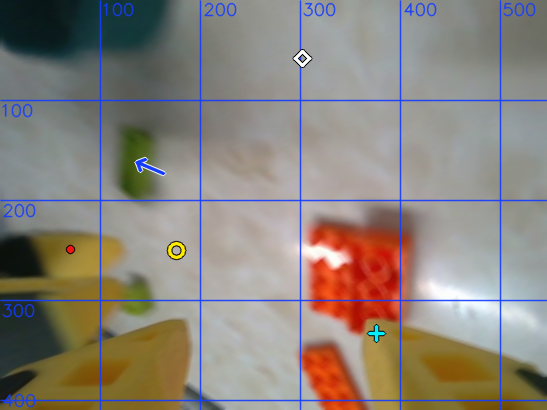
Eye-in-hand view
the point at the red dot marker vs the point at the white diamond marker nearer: the point at the white diamond marker
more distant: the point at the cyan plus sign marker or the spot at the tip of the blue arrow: the spot at the tip of the blue arrow
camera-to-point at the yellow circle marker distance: 0.321 meters
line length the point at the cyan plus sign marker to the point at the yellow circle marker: 0.267 meters
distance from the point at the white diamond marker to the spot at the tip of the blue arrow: 0.175 meters
